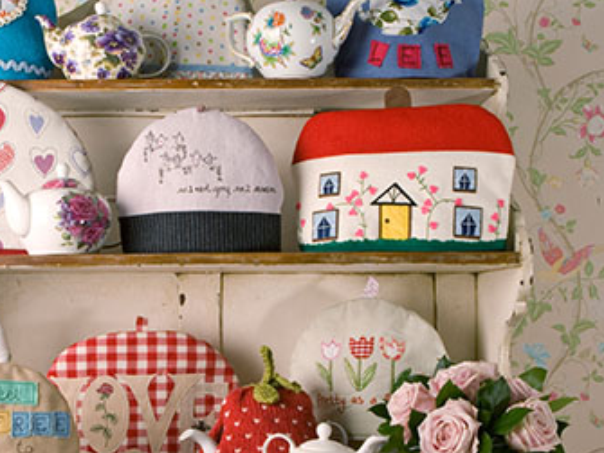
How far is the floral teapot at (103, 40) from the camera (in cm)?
168.8
